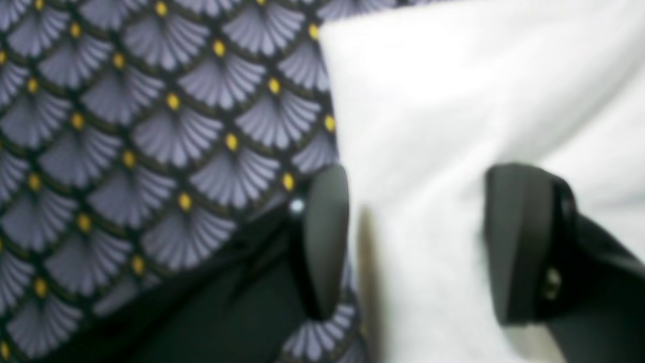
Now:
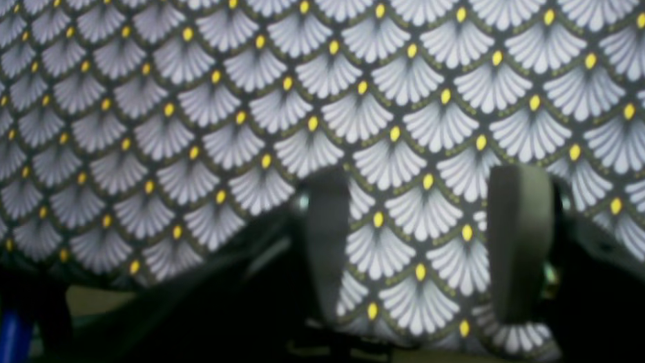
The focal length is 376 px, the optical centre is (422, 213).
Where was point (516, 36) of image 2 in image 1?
[55, 255]
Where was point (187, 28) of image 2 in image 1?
out of view
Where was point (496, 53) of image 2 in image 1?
[37, 282]
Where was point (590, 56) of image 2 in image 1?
[140, 256]
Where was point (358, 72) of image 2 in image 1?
out of view
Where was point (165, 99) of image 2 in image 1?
out of view
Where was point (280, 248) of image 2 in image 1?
on the gripper
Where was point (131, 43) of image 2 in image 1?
out of view
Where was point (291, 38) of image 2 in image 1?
out of view
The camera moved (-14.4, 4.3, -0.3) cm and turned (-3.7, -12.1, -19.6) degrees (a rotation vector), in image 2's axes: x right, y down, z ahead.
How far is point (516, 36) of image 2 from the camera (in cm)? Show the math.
In image 1: (55, 255)
Lens distortion: small
Without the rotation = (55, 255) rotated by (3.7, 12.1, 19.6) degrees = (192, 132)
Parallax in x = 192 - 516 = -324 px
Pixels from centre = 192 - 422 = -230 px
Depth = (focal length · move right - pixels from centre · move ahead) / parallax = (376 · (-14.4) - (-230) · (-0.3)) / (-324) = (-5414.4 - 69) / (-324) = -5483.4 / (-324) = 16.9 cm
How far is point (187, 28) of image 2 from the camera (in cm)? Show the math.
In image 1: out of view, so can't triangulate
Depth by eye ≈ 19.0 cm
